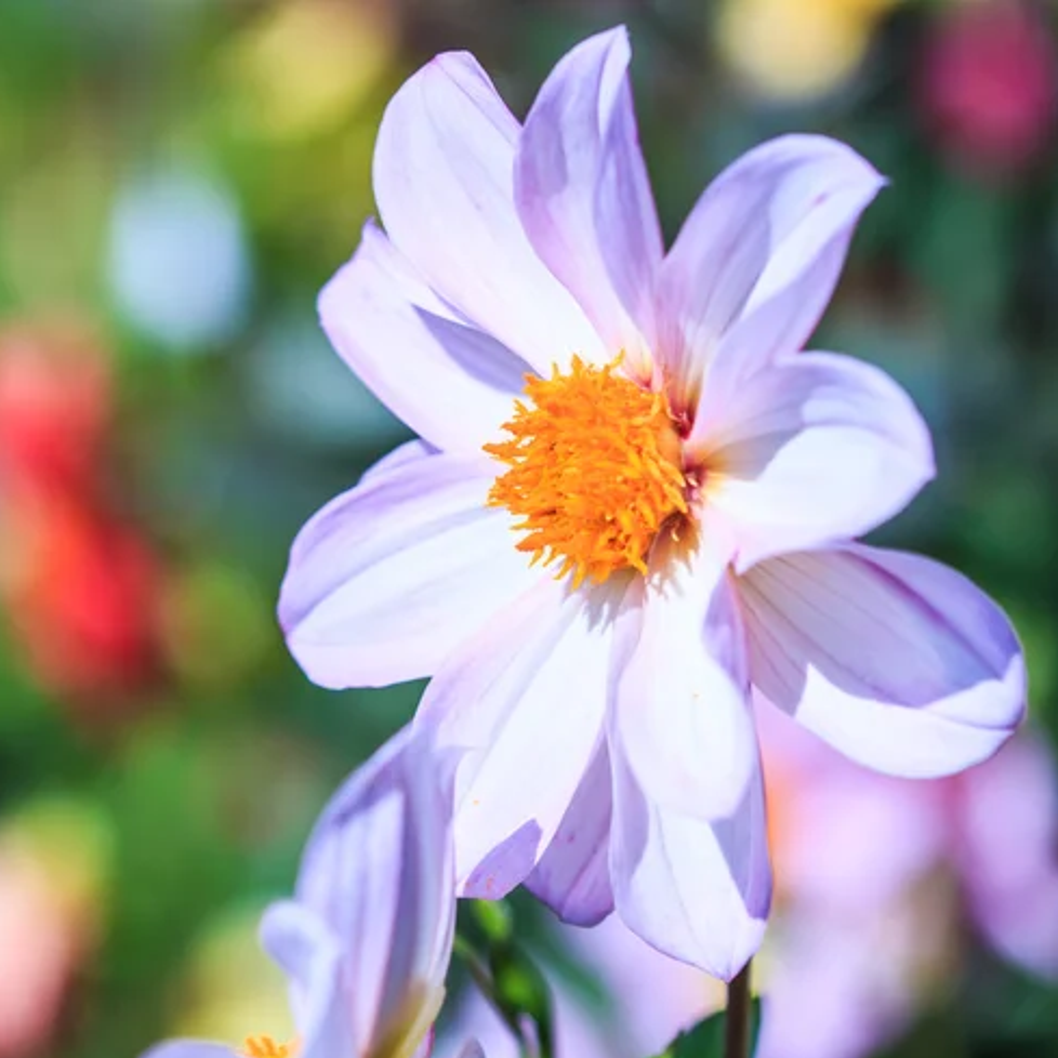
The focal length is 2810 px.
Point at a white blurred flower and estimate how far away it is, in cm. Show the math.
Position in the image: (180, 260)
Edges: (156, 174), (202, 347)
Span in the image = √((202 - 156)² + (347 - 174)²) = 179 px
Actual span ≈ 4.6 cm
Depth = focal length · actual span / span in the image = 2810 · 4.6 / 179 = 72.2 cm
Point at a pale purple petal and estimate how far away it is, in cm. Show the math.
Position in the image: (589, 184)
Edges: (580, 46), (606, 353)
Span in the image = √((606 - 580)² + (353 - 46)²) = 308 px
Actual span ≈ 2.7 cm
Depth = focal length · actual span / span in the image = 2810 · 2.7 / 308 = 24.6 cm
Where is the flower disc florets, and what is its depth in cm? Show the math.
Position in the image: (591, 470)
Edges: (578, 358), (600, 580)
Span in the image = √((600 - 578)² + (580 - 358)²) = 223 px
Actual span ≈ 2.0 cm
Depth = focal length · actual span / span in the image = 2810 · 2.0 / 223 = 25.2 cm
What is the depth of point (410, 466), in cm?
25.3
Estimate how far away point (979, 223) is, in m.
0.568
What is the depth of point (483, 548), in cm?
25.7
